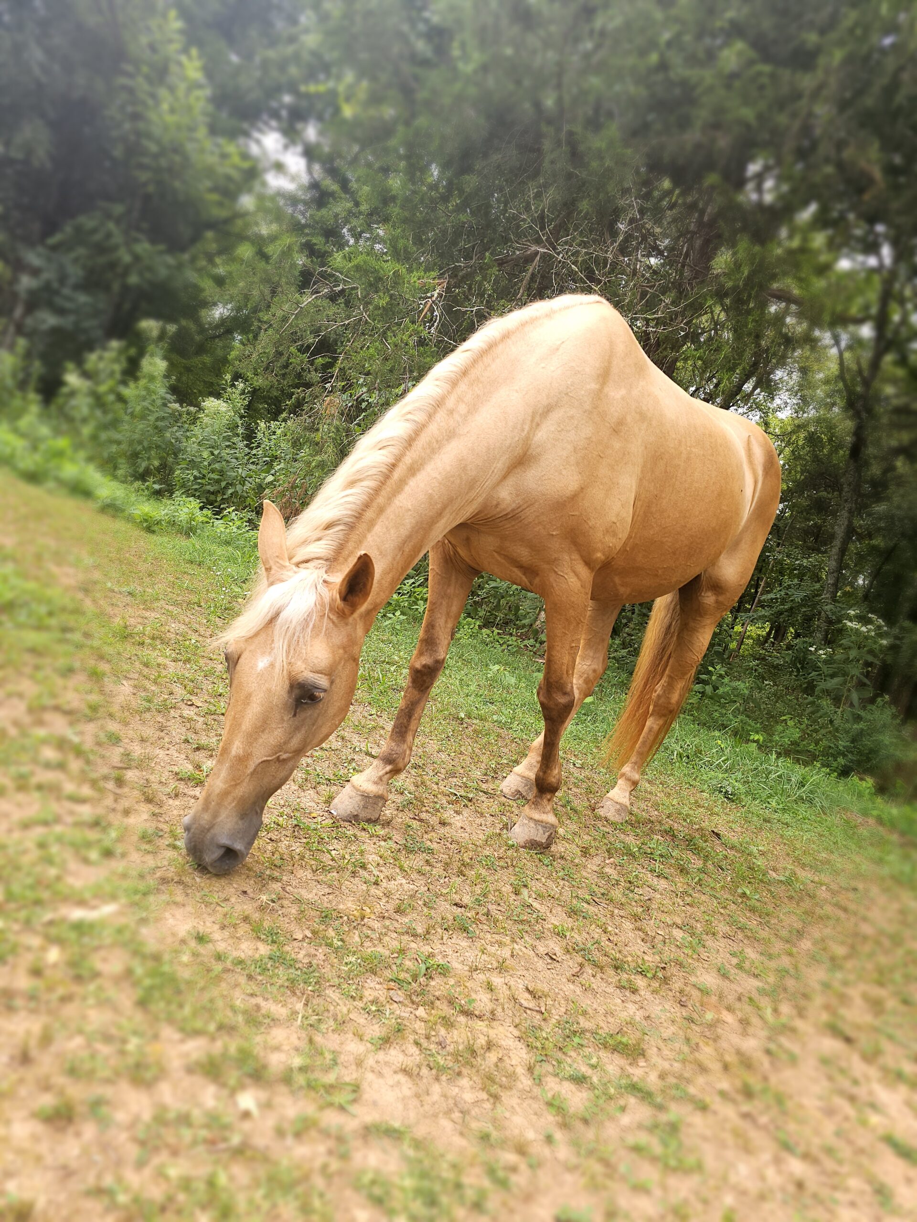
Along the camera's viewing axis, the palomino horse at <522, 516> is 76.3 inches out.
Along the camera's viewing axis, point <19, 1012> is 34.1 inches out.
The estimated distance from the palomino horse at <522, 516> to point <39, 982> is 54.7 inches.
Point <123, 14> sits 36.5 inches from the camera.
Of point <592, 540> and point <39, 982>, the more remote from the camera is point <592, 540>.
